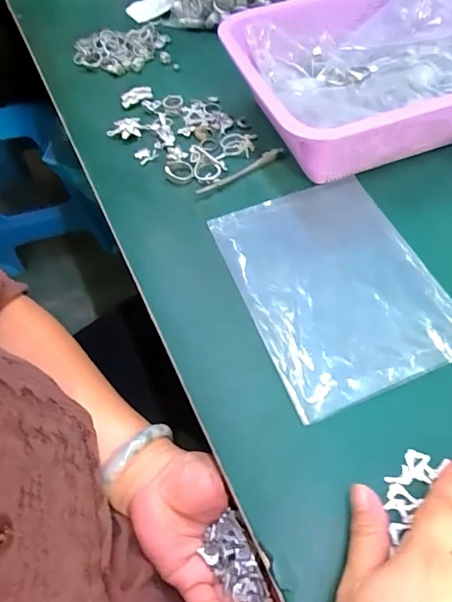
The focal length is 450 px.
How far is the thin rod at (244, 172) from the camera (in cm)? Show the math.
Edge pixels: (200, 195), (283, 149)
Physical size ≈ 9.3 cm
Size in the image = √((283 − 200)² + (195 − 149)²) = 95 px
Depth = focal length × physical size ÷ size in the image = 450 × 9.3 ÷ 95 = 44.1 cm
